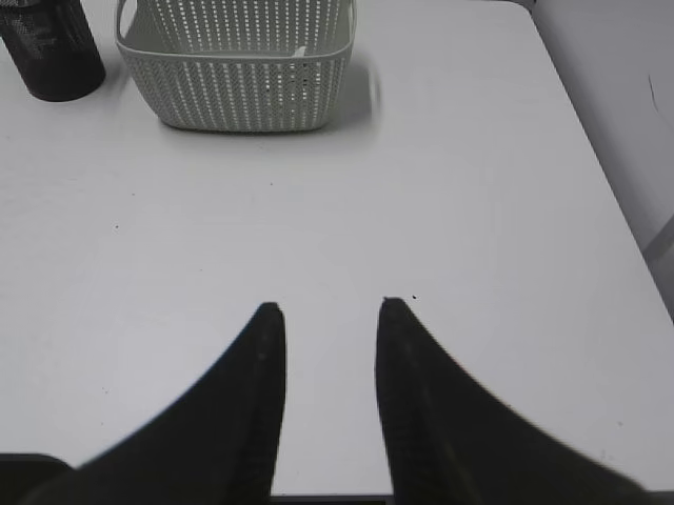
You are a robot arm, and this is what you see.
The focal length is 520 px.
Prompt: How far into the scene is the basket at (237, 88), counting from the camera? Measure in cm.
Response: 43.7 cm

Prompt: What's the distance to the surface at (283, 40) from the camera position? Measure in cm.
Response: 55.0 cm

Prompt: What's the depth of the surface at (510, 157) in this frame? Measure in cm.
Response: 47.8 cm

